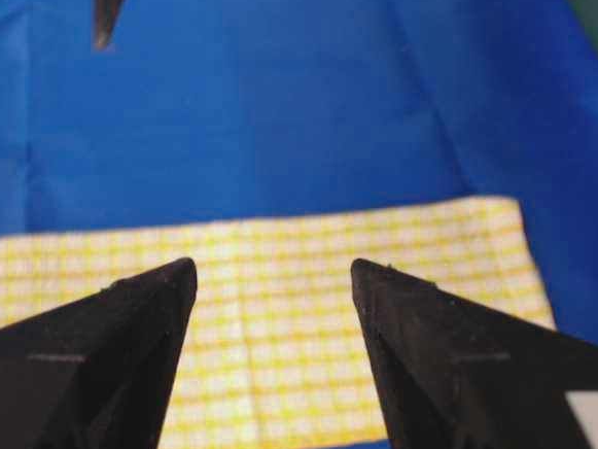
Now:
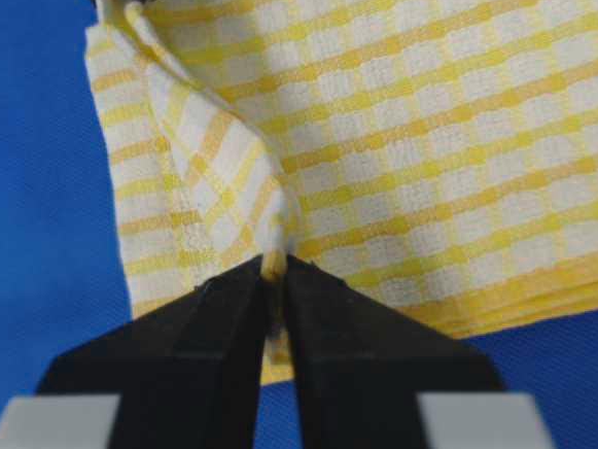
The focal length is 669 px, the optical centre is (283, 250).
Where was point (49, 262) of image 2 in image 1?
out of view
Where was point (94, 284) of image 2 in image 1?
out of view
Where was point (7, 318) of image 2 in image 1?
out of view
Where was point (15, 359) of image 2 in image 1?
out of view
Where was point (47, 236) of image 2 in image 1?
out of view
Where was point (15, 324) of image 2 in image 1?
out of view
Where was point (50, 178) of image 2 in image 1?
out of view
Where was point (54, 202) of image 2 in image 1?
out of view
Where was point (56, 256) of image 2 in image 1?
out of view
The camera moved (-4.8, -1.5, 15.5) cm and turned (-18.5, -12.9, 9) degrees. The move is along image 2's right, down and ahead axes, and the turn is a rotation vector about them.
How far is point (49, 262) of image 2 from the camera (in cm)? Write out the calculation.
Match in image 1: out of view, so can't triangulate
Depth ~ 22.5 cm
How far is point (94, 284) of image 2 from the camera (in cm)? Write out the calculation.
Match in image 1: out of view, so can't triangulate
Depth ~ 21.9 cm
